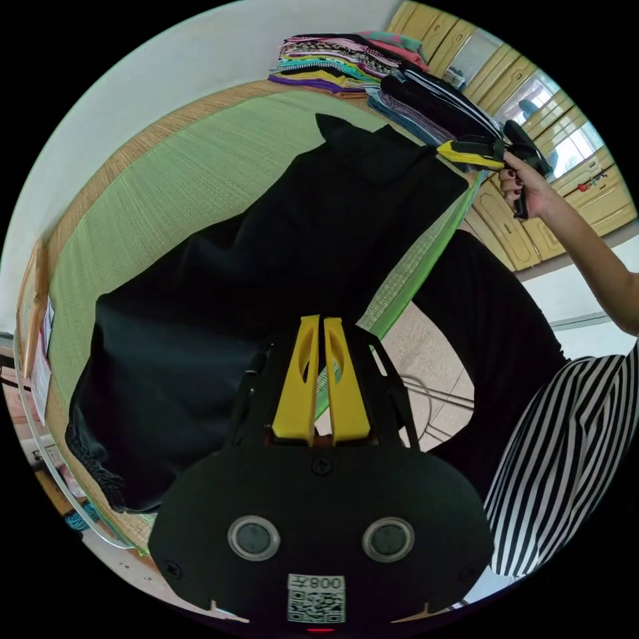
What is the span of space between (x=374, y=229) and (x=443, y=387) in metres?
1.141

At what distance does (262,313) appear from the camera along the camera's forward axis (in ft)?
0.751

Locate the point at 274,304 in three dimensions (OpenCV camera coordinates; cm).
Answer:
(-6.2, -2.8, 23.3)

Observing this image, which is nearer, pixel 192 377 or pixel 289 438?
pixel 289 438

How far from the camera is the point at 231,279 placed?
0.220 meters

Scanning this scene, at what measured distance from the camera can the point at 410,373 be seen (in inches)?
37.84

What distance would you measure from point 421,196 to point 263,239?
333 mm

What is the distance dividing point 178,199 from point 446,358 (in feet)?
4.492

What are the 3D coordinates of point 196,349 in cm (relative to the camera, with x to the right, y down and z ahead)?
(-16.3, 3.0, 20.6)

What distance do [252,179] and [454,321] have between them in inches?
20.62

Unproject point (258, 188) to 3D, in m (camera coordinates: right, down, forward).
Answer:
(-0.117, -0.249, 0.272)

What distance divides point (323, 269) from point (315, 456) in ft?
0.754

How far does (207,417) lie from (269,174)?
1.389 ft

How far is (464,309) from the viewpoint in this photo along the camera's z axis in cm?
33.0

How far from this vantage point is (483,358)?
0.943 ft

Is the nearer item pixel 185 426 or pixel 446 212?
pixel 185 426

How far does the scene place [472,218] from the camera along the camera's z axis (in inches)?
43.13

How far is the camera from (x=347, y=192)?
267 mm

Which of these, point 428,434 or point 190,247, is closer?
point 190,247

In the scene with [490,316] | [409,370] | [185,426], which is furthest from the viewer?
[409,370]

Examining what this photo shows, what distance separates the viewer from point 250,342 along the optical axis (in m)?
0.221

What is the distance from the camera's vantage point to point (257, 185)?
0.272 m

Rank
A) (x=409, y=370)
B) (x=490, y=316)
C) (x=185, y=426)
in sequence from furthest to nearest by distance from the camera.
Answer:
(x=409, y=370) > (x=490, y=316) > (x=185, y=426)
